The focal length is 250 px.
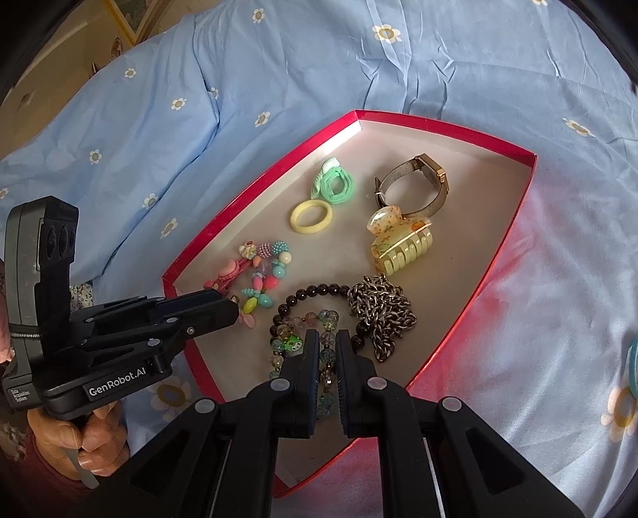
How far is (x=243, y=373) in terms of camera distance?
0.473 feet

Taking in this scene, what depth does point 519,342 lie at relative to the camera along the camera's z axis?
93 mm

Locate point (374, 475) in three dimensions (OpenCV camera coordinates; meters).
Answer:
(0.024, 0.096, 0.085)

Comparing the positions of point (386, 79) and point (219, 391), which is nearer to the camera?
point (219, 391)

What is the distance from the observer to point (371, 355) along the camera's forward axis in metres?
0.125

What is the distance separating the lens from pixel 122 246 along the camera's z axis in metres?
0.454

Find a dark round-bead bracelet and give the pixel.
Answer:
(315,290)

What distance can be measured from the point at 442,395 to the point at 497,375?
3.0cm

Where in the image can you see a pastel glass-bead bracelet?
(324, 319)

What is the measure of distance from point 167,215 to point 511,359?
1.764 feet

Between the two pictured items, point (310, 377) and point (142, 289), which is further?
point (142, 289)

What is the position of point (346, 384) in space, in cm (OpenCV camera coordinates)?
(0.7, 3.8, 7.7)

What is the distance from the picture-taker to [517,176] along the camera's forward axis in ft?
0.483

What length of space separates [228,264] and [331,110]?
0.338 metres

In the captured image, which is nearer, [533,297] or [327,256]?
[533,297]

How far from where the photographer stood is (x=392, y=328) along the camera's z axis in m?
0.125

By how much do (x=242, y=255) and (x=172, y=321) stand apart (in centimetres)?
9.1

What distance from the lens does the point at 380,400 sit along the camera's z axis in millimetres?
67

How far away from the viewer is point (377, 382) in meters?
0.075
